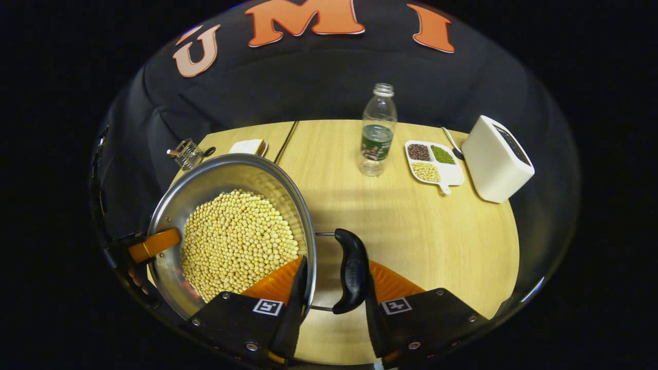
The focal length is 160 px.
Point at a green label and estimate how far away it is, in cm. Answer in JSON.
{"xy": [373, 148], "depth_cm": 27.0}
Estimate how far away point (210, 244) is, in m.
0.175
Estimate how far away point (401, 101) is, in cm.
44.2
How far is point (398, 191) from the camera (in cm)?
31.5
